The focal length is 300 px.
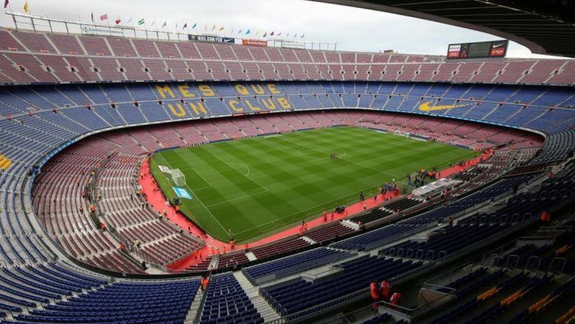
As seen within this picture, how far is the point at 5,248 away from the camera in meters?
14.5

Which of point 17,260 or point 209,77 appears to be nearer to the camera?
point 17,260

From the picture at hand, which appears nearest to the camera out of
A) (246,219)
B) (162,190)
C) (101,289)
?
(101,289)

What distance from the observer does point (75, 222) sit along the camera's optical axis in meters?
21.1

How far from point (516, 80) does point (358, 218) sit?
4777 centimetres

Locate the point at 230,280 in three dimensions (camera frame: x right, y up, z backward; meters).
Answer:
(-2.74, -5.70, -14.24)

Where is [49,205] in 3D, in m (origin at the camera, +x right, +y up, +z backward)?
(-17.80, -3.28, -22.19)

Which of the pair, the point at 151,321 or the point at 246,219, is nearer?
the point at 151,321

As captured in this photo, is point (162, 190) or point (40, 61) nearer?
point (162, 190)

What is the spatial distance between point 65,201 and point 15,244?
9.52m

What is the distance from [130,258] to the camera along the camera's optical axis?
1841 centimetres

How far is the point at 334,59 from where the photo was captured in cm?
7787

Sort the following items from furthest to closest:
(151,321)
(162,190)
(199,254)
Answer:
(162,190) → (199,254) → (151,321)

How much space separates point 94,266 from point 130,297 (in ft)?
16.2

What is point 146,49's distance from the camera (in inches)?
2258

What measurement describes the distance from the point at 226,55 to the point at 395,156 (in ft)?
145

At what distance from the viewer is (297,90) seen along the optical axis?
67936mm

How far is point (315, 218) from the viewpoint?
25.1m

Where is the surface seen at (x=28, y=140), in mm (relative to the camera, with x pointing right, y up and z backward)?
(-25781, 2113, -29504)

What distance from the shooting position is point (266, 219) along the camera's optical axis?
24.7 m

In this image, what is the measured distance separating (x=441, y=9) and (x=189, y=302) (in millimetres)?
14037

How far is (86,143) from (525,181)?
47.6 meters

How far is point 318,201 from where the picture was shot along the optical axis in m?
27.6
